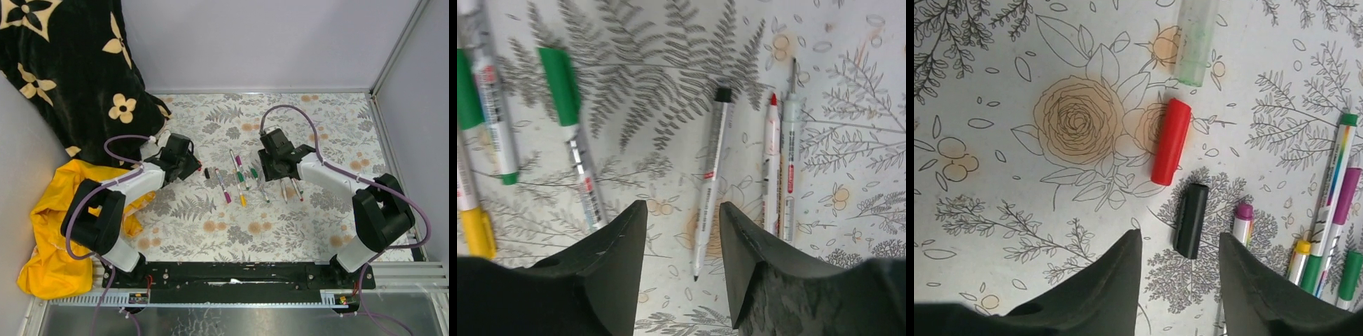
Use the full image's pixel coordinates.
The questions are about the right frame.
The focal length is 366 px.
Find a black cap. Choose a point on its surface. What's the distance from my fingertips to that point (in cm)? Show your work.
Where the fingertips would meet: pixel (1182, 240), depth ≈ 14.9 cm
Black cap: pixel (1191, 220), depth ≈ 19.6 cm
Forward = object depth - fingertip depth = 19.6 - 14.9 = 4.7 cm
Right of the fingertips ≈ 0.4 cm
Down from the fingertips ≈ -0.5 cm
Total distance = √(forward² + right² + down²) = √(4.7² + 0.4² + (-0.5)²) = 4.7 cm
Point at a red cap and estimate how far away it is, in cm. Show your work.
Position in the image: (1170, 157)
Edge pixels: (1159, 184), (1181, 101)
Apparent size = √((1181 - 1159)² + (184 - 101)²) = 86 px
Actual size ≈ 4.1 cm
Depth = focal length · actual size / apparent size = 366 · 4.1 / 86 = 17.4 cm
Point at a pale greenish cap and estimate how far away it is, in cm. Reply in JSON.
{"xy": [1195, 37], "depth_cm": 17.2}
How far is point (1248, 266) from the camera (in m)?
0.104
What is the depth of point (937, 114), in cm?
13.6
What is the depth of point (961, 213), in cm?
15.0
